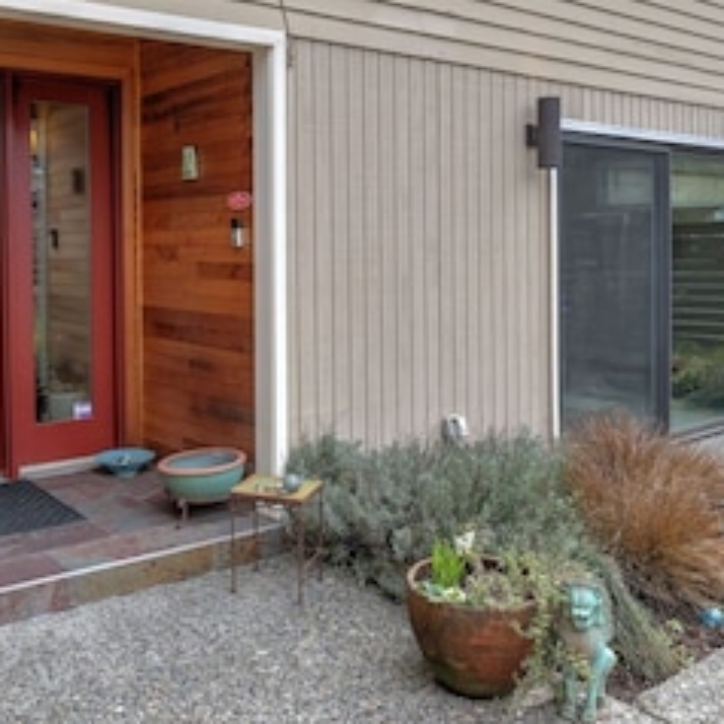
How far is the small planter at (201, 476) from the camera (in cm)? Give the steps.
Edges: (160, 480), (246, 472)
Real size ≈ 36.2 cm
Apparent size = √((246 − 160)² + (480 − 472)²) = 86 px
Focal length ≈ 890 px
Depth = focal length × real size / apparent size = 890 × 36.2 / 86 = 374.6 cm
